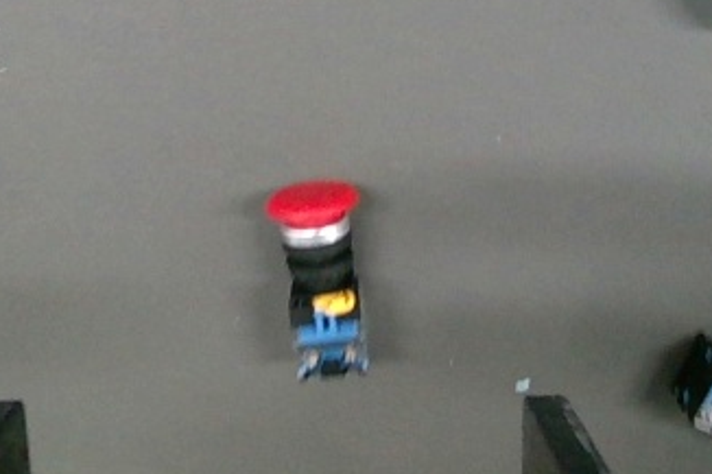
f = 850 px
offset from gripper axis to the red-capped button @ (x=317, y=202): Right by 0 centimeters, up by 2 centimeters.
the red-capped button @ (x=317, y=202) axial distance ahead of gripper: 19 centimeters.
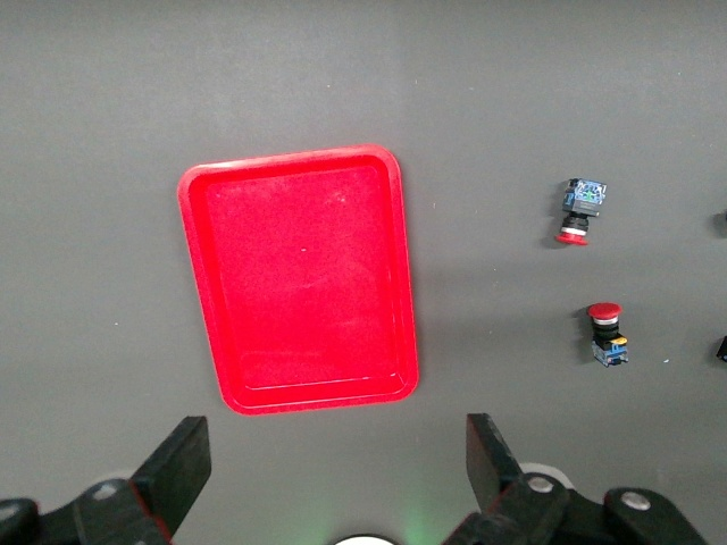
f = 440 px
offset from gripper axis to the red tray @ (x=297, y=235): Left by 8 centimeters, up by 8 centimeters.
the red tray axial distance ahead of gripper: 40 centimeters.
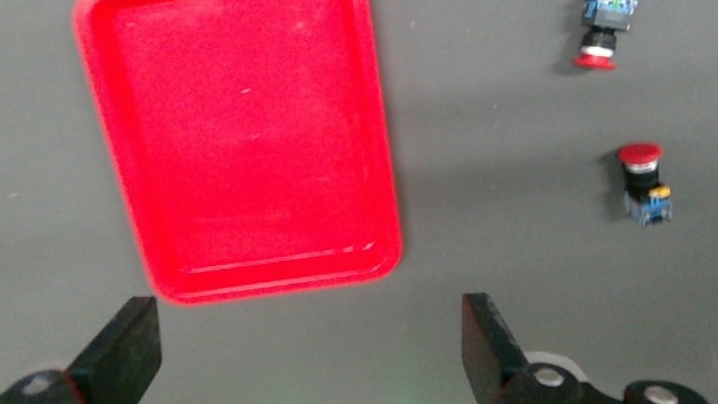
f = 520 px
offset from gripper axis to the red tray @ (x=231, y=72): Left by 10 centimeters, up by 9 centimeters.
the red tray axial distance ahead of gripper: 35 centimeters.
